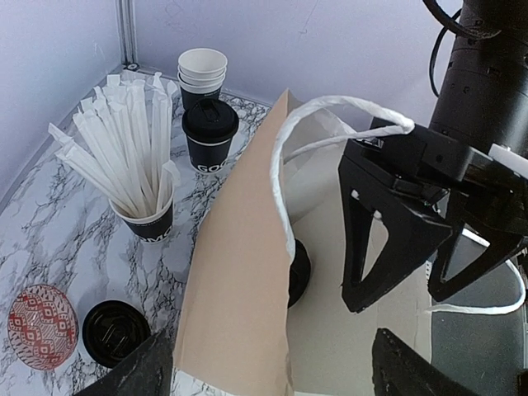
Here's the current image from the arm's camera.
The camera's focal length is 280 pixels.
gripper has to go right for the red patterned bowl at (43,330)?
No

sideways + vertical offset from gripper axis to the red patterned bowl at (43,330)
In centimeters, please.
33.1 to the left, then 19.9 down

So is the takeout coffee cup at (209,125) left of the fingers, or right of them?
left

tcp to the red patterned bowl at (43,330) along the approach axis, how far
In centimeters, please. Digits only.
11.8

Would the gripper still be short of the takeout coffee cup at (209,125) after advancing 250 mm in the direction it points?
Yes

